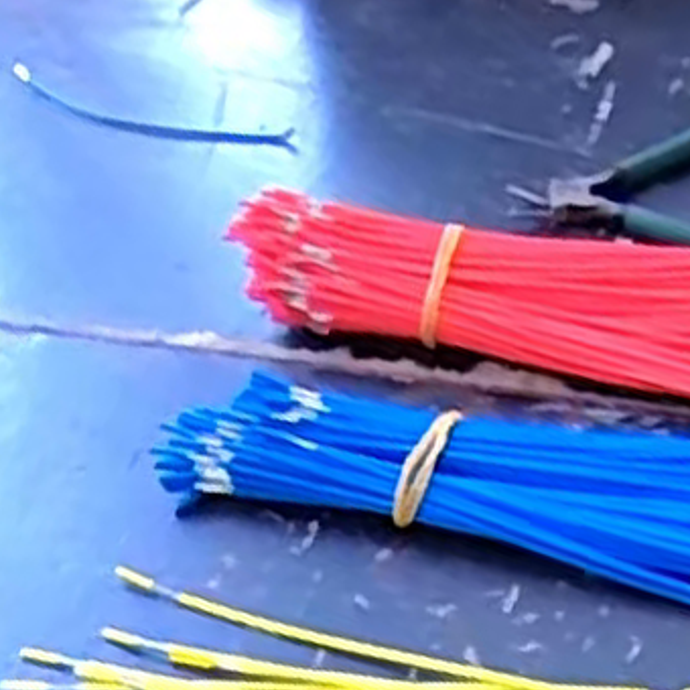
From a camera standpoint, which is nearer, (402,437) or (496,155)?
(402,437)

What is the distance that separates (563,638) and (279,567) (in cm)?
10.4

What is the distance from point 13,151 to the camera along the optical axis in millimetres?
754

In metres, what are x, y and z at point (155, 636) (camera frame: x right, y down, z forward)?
(-0.063, 0.097, 0.448)

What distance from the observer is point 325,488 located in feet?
1.571

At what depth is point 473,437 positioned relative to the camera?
0.478m

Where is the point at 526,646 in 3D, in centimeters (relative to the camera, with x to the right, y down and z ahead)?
(5.8, 9.6, 42.4)

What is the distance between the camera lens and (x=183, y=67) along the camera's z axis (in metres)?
0.803

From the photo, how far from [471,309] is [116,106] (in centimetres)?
32.5

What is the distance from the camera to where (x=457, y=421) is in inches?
19.06

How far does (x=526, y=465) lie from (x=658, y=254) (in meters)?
0.117

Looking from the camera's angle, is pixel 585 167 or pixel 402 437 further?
pixel 585 167

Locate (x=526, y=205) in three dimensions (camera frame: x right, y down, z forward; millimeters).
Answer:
(83, -63, 627)

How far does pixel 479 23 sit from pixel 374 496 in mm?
407

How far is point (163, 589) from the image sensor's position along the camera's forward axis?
465 millimetres

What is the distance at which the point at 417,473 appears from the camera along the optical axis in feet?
1.534

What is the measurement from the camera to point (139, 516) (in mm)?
498

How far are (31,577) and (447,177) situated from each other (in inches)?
11.84

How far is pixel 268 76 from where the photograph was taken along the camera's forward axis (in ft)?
2.543

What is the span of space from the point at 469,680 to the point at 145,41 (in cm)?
53.9
